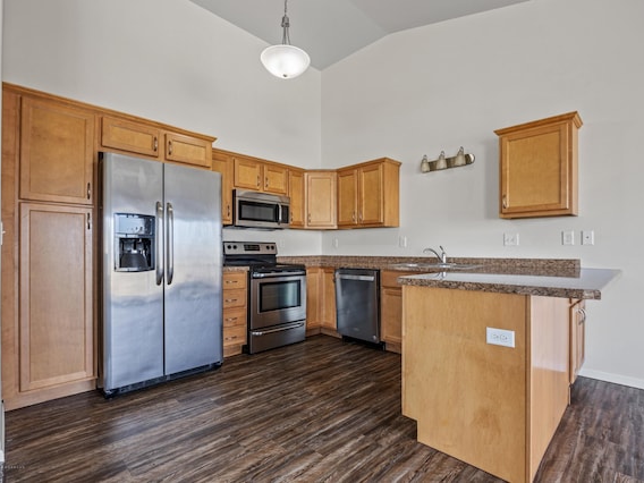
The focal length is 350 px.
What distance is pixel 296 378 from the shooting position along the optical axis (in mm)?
2962

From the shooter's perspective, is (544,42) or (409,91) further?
(409,91)

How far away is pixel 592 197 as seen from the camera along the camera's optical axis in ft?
9.57

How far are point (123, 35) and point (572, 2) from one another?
407cm

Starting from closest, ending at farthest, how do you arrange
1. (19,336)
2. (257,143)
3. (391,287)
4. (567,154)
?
(19,336), (567,154), (391,287), (257,143)

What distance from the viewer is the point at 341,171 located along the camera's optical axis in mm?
4587

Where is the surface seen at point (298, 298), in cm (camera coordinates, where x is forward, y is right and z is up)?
(404, -27, -66)

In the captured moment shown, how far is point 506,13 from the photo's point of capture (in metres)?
3.43

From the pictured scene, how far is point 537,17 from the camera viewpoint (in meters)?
3.23

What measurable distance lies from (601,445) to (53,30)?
4846 millimetres

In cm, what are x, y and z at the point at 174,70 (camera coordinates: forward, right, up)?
(372, -157, 181)

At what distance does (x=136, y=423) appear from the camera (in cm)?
220

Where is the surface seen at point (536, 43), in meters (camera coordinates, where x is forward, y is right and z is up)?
(3.24, 1.98, 1.82)

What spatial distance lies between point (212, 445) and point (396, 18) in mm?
4426

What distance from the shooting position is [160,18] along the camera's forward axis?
3.60 m

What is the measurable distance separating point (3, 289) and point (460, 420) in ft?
9.67

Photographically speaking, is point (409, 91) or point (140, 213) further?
point (409, 91)

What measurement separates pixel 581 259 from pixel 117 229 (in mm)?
3764

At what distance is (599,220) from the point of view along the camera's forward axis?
289cm

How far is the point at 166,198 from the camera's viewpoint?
2.87 meters

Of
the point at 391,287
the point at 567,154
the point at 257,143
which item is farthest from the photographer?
the point at 257,143

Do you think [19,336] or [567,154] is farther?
[567,154]

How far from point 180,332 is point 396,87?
3683mm
